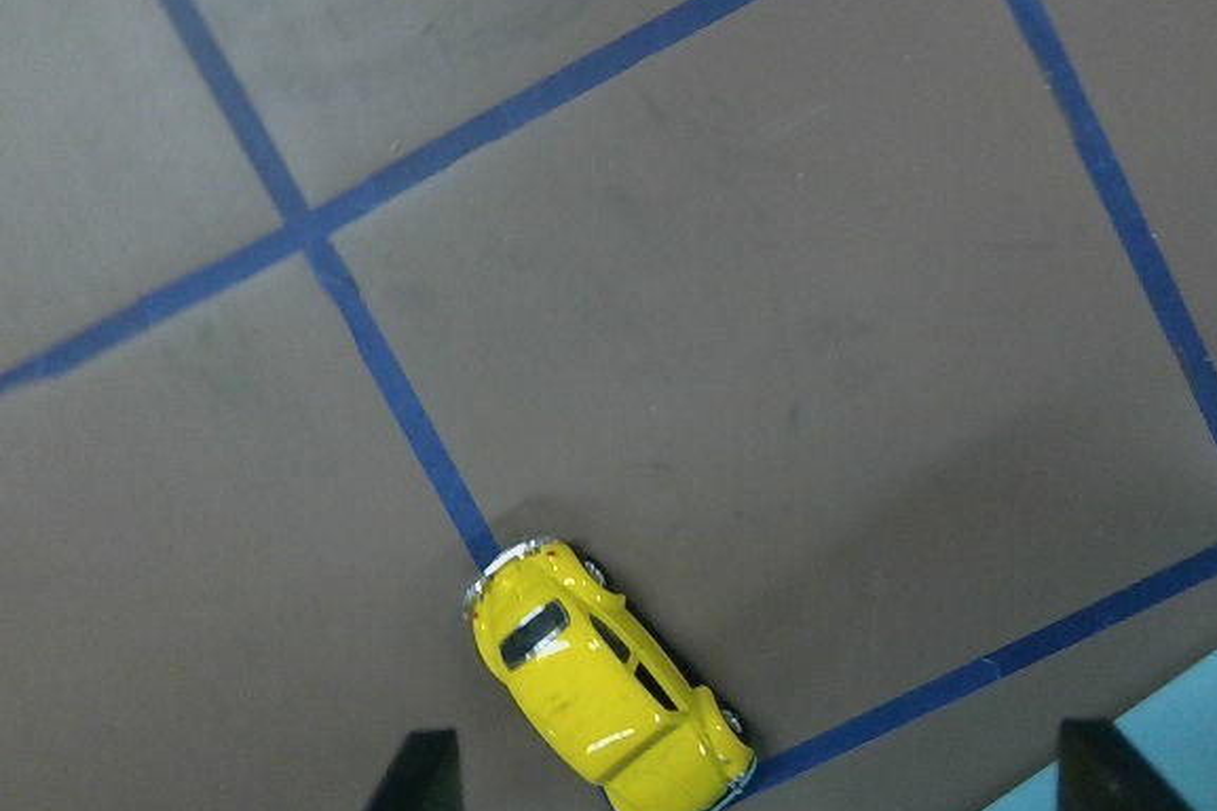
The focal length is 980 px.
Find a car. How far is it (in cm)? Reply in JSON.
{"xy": [649, 736], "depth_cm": 31.4}
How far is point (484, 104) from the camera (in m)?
0.320
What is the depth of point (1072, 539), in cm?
32.9
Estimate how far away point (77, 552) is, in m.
0.345
